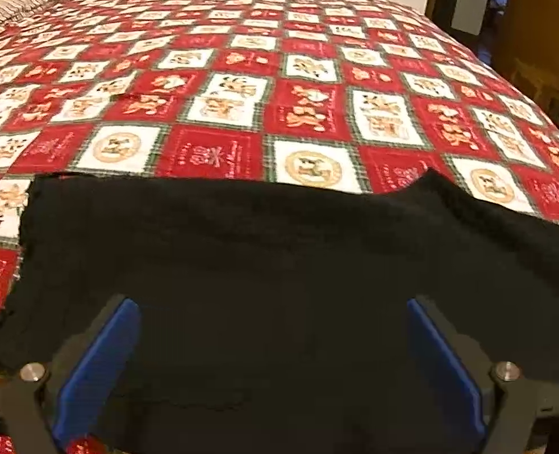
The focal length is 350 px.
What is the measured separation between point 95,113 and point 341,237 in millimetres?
336

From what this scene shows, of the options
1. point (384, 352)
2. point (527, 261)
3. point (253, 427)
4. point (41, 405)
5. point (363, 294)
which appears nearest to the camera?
point (41, 405)

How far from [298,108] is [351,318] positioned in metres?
0.282

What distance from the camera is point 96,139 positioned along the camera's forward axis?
0.324 meters

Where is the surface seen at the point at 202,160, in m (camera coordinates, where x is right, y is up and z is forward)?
(-0.071, 0.061, 0.309)

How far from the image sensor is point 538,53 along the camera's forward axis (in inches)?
65.24

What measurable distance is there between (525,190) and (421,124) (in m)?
0.155

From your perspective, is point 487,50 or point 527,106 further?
point 487,50

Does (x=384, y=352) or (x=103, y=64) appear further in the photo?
(x=103, y=64)

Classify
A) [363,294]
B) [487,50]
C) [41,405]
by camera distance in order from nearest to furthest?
[41,405], [363,294], [487,50]

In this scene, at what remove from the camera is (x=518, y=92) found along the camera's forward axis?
555mm

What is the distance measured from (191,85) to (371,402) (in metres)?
0.415

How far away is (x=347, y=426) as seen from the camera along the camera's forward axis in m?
0.151

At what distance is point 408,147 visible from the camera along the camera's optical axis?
356 mm

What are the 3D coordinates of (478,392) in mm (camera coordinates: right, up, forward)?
(43, -36, 60)

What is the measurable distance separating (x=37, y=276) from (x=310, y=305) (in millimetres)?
165

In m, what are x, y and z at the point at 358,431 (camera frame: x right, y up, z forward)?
(0.040, -0.103, 0.150)

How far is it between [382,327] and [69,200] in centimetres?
20.8

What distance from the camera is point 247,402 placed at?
15.5cm

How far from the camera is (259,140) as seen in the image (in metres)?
0.340

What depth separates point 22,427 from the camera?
0.047m

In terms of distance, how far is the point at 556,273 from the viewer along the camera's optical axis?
0.737 ft

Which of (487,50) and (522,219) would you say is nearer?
(522,219)
